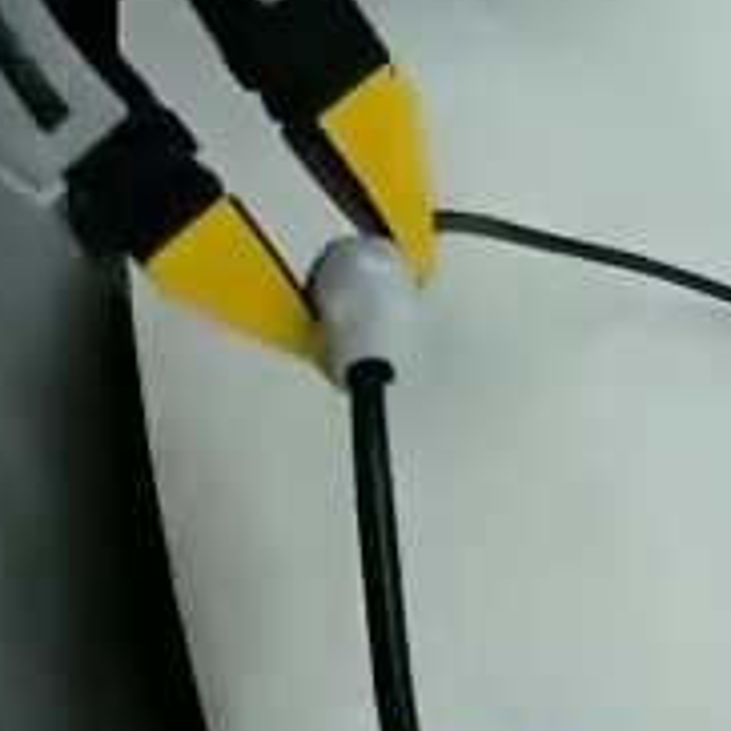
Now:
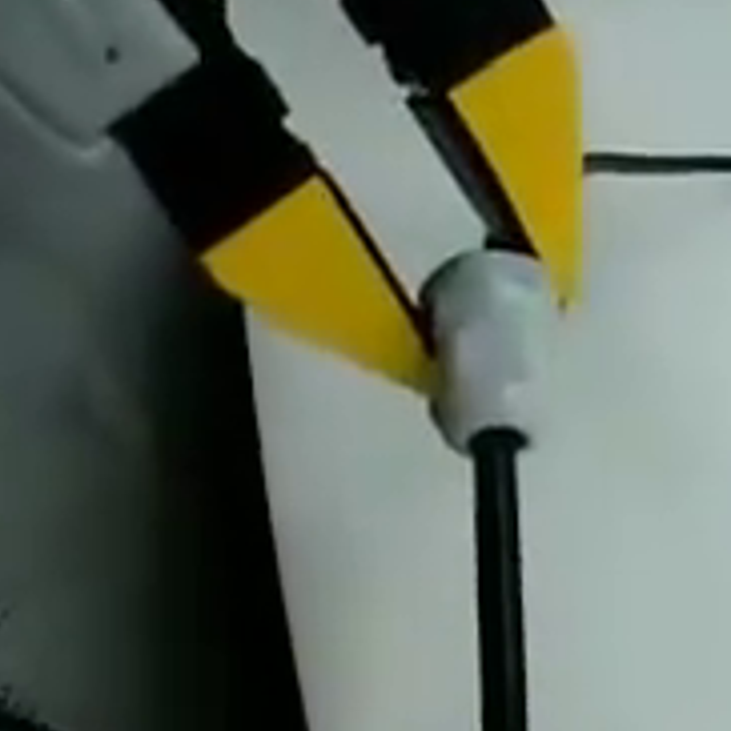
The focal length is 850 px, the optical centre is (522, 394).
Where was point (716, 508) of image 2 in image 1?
[587, 542]
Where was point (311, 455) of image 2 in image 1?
[202, 514]
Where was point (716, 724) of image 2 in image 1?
out of view
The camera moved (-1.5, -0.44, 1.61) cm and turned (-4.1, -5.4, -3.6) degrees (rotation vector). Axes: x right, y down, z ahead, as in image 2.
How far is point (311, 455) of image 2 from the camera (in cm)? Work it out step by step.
Same point in image 1: (202, 514)
Lens distortion: too large to triangulate
Depth ≈ 23.7 cm
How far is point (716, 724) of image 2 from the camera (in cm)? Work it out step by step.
Same point in image 1: out of view, so can't triangulate
Depth ≈ 20.5 cm
